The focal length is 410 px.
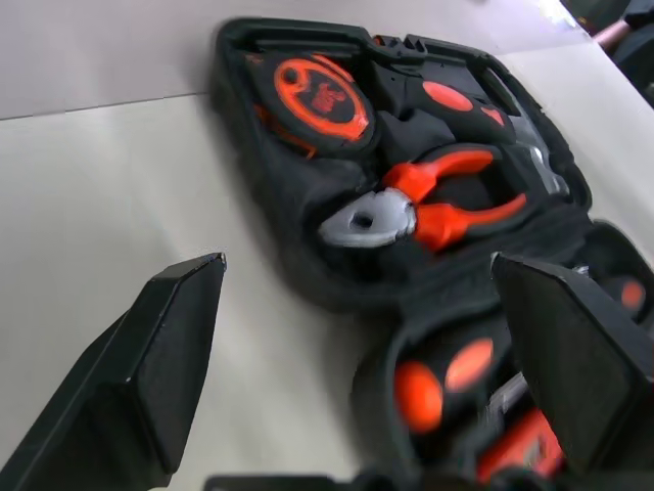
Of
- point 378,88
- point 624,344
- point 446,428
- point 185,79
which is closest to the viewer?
point 624,344

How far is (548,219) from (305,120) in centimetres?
15.8

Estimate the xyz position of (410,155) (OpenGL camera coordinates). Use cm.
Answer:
(4.1, 4.6, -20.4)

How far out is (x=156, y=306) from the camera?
0.070 meters

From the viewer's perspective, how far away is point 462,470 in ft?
0.464

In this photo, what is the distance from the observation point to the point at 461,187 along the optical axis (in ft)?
0.724

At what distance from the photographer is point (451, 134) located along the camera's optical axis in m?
0.227

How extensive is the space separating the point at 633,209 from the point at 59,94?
406 mm

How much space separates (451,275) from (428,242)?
0.056 ft

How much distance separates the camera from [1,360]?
0.107 meters

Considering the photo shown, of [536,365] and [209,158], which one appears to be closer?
[536,365]

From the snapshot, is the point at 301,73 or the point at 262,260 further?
the point at 301,73

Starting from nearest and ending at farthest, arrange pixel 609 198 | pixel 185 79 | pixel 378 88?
1. pixel 185 79
2. pixel 378 88
3. pixel 609 198

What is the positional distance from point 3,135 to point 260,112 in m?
0.090

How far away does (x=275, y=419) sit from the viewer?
0.431 feet

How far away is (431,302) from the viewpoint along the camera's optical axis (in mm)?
161

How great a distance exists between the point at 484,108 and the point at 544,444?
185mm

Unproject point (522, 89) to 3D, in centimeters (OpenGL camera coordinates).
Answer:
(13.9, 11.2, -28.7)

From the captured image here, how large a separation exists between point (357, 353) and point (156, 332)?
0.102m

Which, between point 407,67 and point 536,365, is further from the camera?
point 407,67

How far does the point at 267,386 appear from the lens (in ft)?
0.442

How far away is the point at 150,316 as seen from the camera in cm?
6.8

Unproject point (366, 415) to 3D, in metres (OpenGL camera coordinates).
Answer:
(0.013, -0.059, -0.140)
